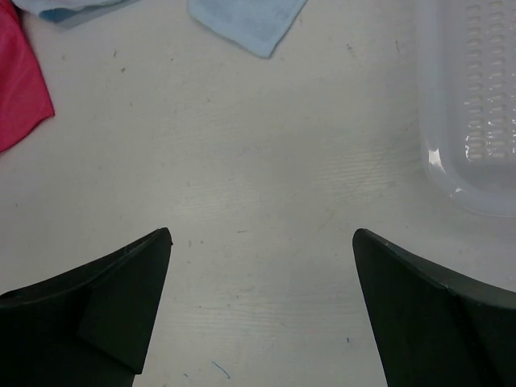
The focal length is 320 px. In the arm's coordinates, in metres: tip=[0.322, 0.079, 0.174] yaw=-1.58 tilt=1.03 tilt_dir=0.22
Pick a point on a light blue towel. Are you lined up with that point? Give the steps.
Light blue towel: pixel (256, 24)
Spot straight below the gripper: (323, 235)
Error right in the image ≈ -0.061 m
Error up in the image ≈ 0.215 m
Image right, in the arm's axes = (cos(yaw), sin(yaw)) = (cos(-1.58), sin(-1.58)) = (-0.009, -1.000)
Image up, in the arm's axes = (-sin(yaw), cos(yaw)) = (1.000, -0.009)
Move = error right * image right + error up * image up = -0.061 * (-0.009, -1.000) + 0.215 * (1.000, -0.009) = (0.216, 0.059) m
Goal = tip + move = (0.322, 0.079) + (0.216, 0.059) = (0.538, 0.138) m
Distance to move = sqrt(0.216^2 + 0.059^2) = 0.224 m
Lined up (within 0.02 m)? 0.224 >= 0.02, so no
